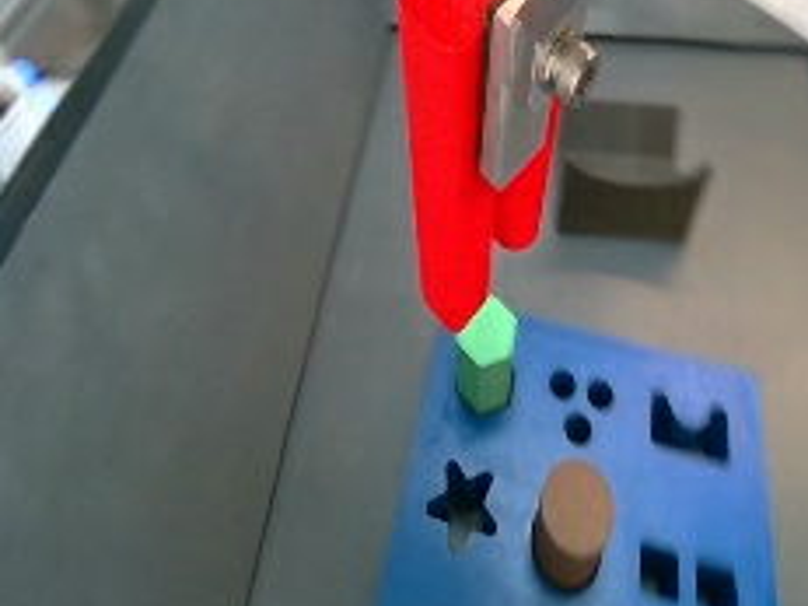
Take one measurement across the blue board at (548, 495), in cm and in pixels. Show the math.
Physical span ≈ 23.3 cm
Opposite edges: (404, 495), (767, 495)
Span in pixels = 767 - 404 = 363 px
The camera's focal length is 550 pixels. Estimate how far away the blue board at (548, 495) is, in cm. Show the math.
Depth = focal length × physical span / span in pixels = 550 × 23.3 / 363 = 35.3 cm
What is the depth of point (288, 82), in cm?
52.9
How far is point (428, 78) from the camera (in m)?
0.13
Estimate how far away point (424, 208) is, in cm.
16.2
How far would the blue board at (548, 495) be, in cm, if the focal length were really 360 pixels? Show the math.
Depth = focal length × physical span / span in pixels = 360 × 23.3 / 363 = 23.1 cm
